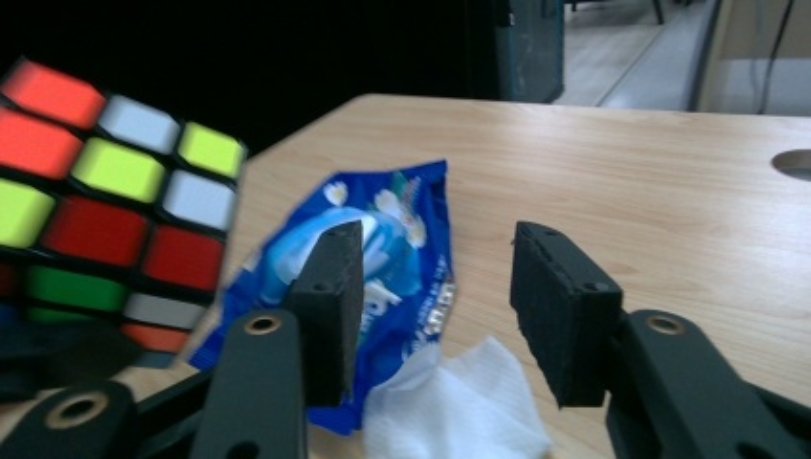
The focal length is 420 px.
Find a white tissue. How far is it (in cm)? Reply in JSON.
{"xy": [452, 410], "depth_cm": 21.9}
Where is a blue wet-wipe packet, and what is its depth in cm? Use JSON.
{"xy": [394, 199], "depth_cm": 32.5}
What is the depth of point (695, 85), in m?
1.39
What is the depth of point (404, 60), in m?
1.48
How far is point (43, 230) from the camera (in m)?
0.09
